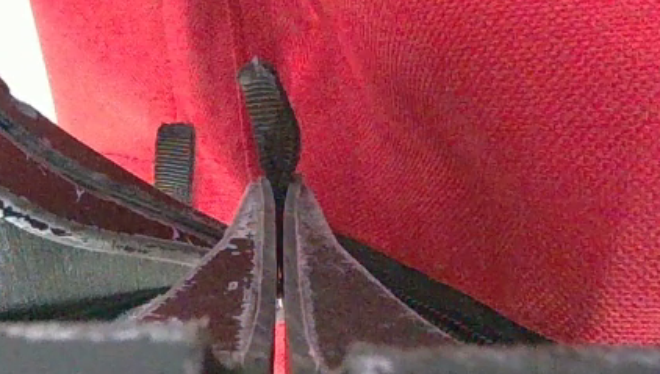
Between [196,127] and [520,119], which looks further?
[196,127]

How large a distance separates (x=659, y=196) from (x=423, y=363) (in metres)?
0.100

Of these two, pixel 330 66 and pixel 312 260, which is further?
pixel 330 66

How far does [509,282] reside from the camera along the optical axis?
138mm

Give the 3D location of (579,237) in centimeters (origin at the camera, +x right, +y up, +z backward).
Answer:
(4.5, -0.9, -12.7)

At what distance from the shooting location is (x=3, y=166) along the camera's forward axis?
0.106m

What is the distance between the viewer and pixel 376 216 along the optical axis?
0.156 m

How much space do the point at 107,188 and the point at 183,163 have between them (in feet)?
0.219

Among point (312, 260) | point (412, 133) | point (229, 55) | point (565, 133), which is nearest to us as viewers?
point (312, 260)

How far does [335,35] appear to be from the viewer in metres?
0.160

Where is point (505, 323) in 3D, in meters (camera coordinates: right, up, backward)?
(0.033, -0.025, -0.132)

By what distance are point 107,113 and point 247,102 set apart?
3.88 inches

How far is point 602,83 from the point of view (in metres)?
0.120

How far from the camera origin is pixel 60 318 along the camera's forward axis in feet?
0.429

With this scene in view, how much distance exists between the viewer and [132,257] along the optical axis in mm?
130

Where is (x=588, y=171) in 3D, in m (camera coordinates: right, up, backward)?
(0.046, 0.003, -0.124)

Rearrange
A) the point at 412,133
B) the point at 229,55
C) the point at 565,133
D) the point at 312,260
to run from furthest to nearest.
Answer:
1. the point at 229,55
2. the point at 412,133
3. the point at 565,133
4. the point at 312,260

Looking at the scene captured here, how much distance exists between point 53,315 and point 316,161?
0.223 feet

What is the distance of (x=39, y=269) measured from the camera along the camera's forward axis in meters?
0.122

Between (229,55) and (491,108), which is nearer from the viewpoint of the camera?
(491,108)

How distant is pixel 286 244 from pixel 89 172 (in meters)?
0.045

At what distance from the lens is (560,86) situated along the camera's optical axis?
124 mm

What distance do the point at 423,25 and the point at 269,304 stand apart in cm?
7.4
